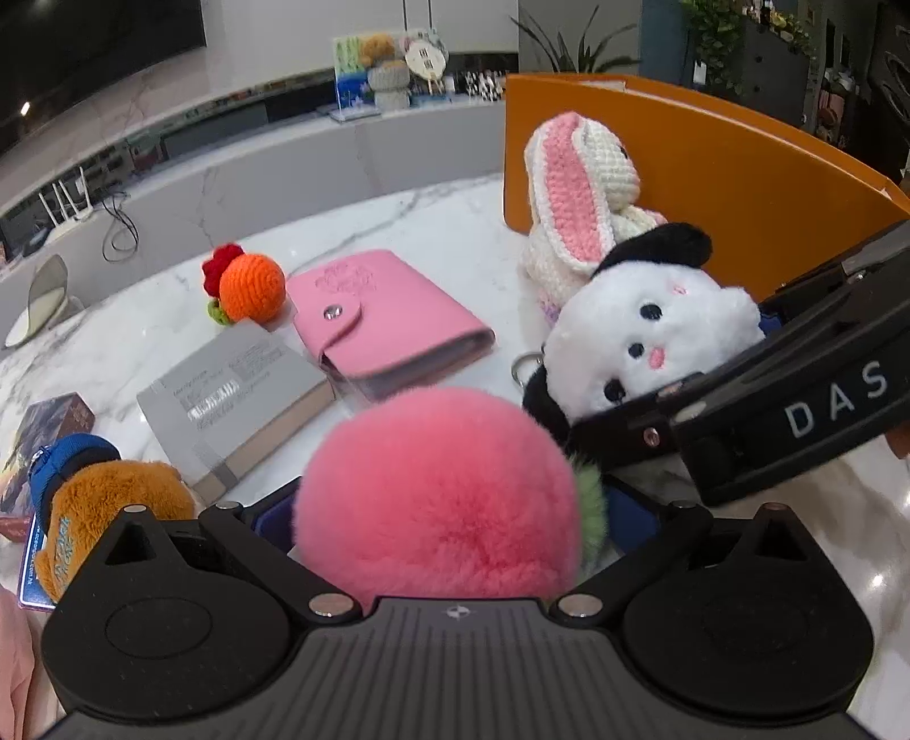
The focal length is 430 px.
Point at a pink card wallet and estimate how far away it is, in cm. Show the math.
Pixel: (375, 318)
Endpoints: (307, 351), (450, 296)
Size in the image = √((450 - 307)² + (351 - 296)²) = 153 px
Physical size ≈ 7.9 cm
Depth = focal length × physical size / size in the image = 430 × 7.9 / 153 = 22.2 cm
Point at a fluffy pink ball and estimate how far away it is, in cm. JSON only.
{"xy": [444, 489], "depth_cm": 9.2}
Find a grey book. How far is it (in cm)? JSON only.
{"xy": [233, 392], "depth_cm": 18.0}
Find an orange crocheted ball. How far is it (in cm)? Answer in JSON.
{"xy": [249, 287], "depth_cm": 21.6}
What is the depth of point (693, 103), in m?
0.302
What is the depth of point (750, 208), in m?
0.177
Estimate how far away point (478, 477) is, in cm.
9.4
